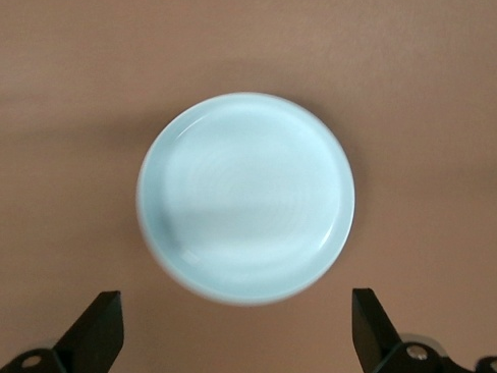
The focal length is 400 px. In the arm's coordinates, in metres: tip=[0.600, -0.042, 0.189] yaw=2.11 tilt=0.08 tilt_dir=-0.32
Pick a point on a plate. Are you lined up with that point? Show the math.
Plate: pixel (245, 184)
Spot straight below the gripper: (261, 185)
Offset right in the picture ≈ -0.014 m
Offset up in the picture ≈ 0.000 m
Picture right, in the arm's axes = (cos(yaw), sin(yaw)) = (cos(2.11), sin(2.11)) = (-0.513, 0.858)
Picture up, in the arm's axes = (-sin(yaw), cos(yaw)) = (-0.858, -0.513)
Move = offset right × picture right + offset up × picture up = -0.014 × (-0.513, 0.858) + 0.000 × (-0.858, -0.513) = (0.007, -0.012) m
Target = tip + move = (0.600, -0.042) + (0.007, -0.012) = (0.607, -0.054) m
Distance to move = √(0.007² + (-0.012)²) = 0.014 m
Lined up (within 0.02 m)? 0.014 < 0.02, so yes
